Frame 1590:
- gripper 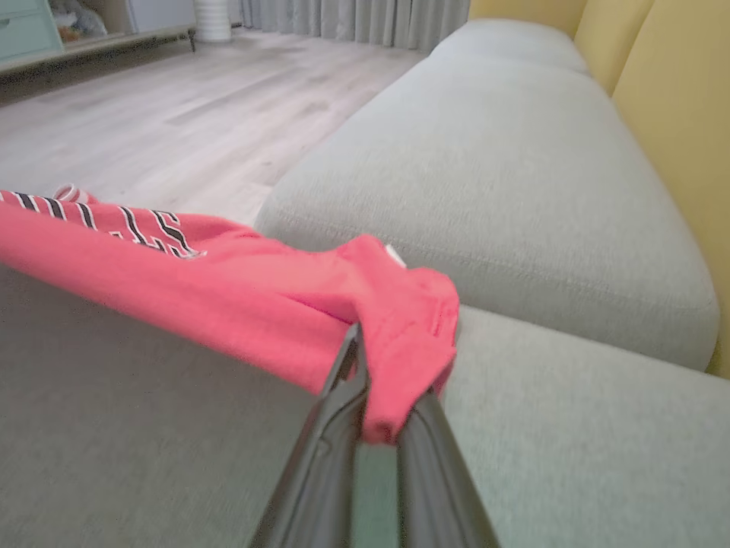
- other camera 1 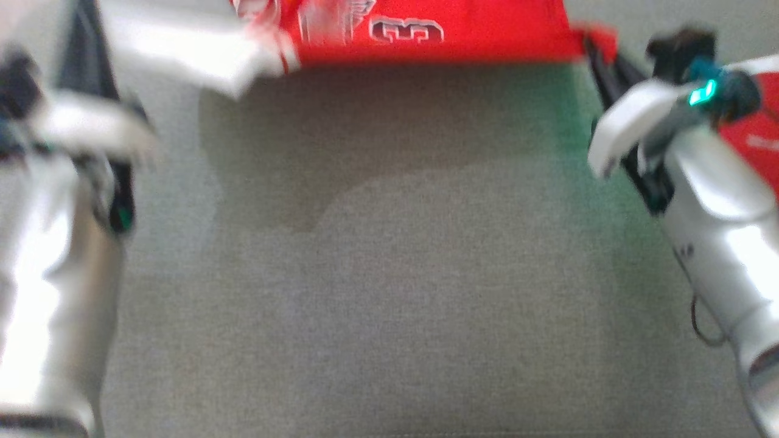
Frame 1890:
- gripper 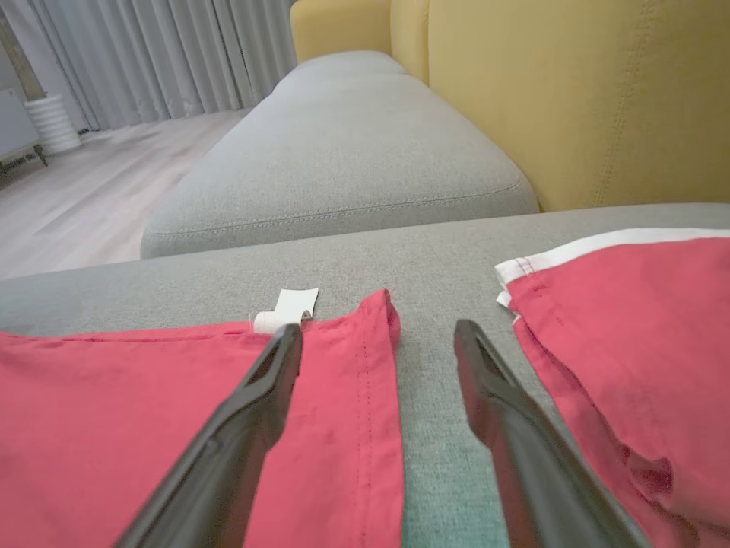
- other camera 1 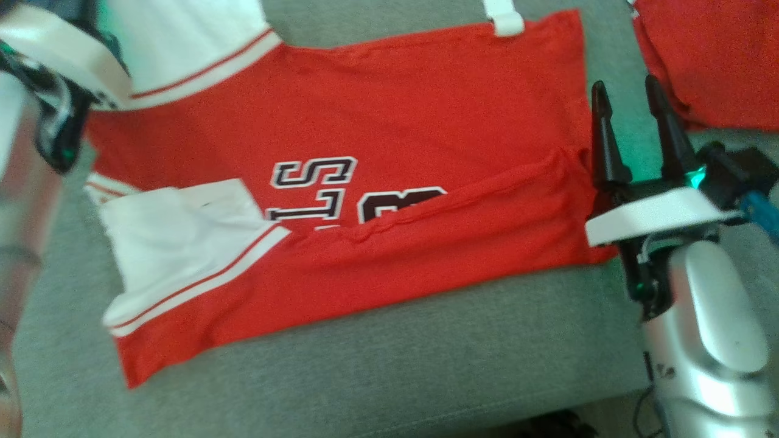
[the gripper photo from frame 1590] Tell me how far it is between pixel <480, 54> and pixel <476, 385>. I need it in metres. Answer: The real-world distance between pixel <480, 54> and pixel <476, 385> is approximately 1.293 m.
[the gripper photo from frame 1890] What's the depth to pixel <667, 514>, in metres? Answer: The picture puts pixel <667, 514> at a depth of 0.110 m.
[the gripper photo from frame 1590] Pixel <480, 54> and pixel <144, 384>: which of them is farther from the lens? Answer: Checking pixel <480, 54> against pixel <144, 384>, the farther from the camera turns out to be pixel <480, 54>.
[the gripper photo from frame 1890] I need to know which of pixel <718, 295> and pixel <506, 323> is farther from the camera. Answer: Looking at pixel <718, 295> and pixel <506, 323>, the one further back is pixel <506, 323>.
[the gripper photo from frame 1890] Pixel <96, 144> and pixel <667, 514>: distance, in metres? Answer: The distance separating pixel <96, 144> and pixel <667, 514> is roughly 3.648 m.
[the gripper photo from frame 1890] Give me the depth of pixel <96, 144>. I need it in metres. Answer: The distance between the lens and pixel <96, 144> is 2.888 m.
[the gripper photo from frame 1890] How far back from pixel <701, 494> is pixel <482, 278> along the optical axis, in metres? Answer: The depth gap between pixel <701, 494> and the farther pixel <482, 278> is 0.144 m.
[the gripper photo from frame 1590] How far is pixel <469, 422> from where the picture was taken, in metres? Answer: Pixel <469, 422> sits 0.198 m from the camera.
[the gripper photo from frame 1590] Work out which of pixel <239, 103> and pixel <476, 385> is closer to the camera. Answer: Between pixel <239, 103> and pixel <476, 385>, the one more in the foreground is pixel <476, 385>.
